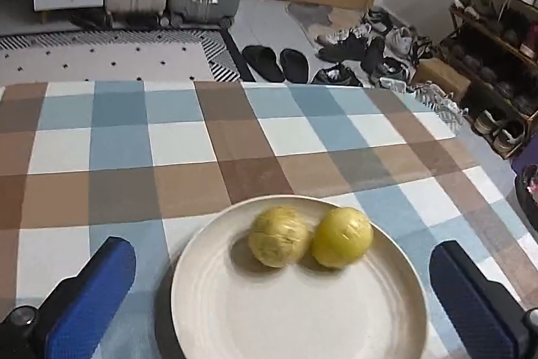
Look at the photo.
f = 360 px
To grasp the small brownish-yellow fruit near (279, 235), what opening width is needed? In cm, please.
My estimate is 4.6 cm.
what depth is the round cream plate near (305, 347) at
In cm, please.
22.7 cm or so.
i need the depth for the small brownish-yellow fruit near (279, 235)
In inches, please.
About 9.8 in.
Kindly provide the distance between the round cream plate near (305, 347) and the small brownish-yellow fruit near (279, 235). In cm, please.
About 8.8 cm.
